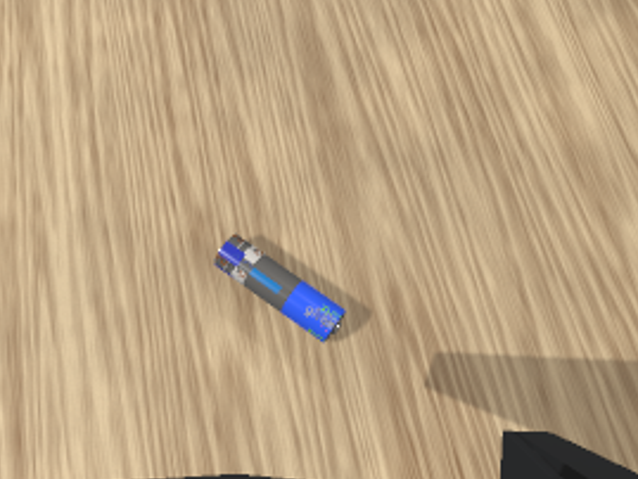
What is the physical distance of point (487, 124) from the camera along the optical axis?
0.30 metres

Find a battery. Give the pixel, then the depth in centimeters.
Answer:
(281, 288), 25.0 centimeters

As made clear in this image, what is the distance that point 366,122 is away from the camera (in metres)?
0.30

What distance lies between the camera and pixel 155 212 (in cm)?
27.2

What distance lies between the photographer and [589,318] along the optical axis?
0.27 metres

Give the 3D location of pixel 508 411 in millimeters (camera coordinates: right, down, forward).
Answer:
(66, 61, 256)

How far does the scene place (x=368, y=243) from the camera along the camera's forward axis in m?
0.28

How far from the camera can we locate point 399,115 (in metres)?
0.30

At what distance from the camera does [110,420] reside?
0.787 ft

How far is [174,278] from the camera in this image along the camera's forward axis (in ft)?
0.86

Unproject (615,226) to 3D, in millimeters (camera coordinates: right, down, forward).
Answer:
(115, -5, 289)
